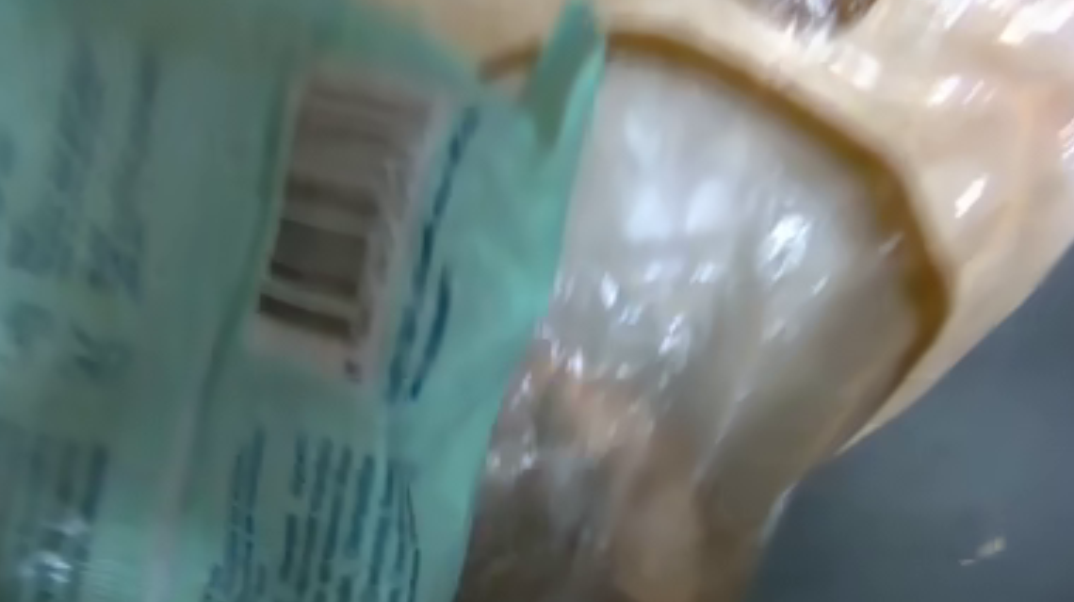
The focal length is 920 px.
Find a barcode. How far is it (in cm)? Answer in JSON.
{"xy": [366, 120], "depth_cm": 8.5}
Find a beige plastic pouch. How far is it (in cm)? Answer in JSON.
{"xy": [936, 21], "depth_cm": 11.5}
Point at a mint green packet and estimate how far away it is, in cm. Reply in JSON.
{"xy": [202, 264], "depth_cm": 8.9}
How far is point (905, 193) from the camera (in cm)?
11.8
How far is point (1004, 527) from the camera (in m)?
0.136
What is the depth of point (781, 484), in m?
0.125
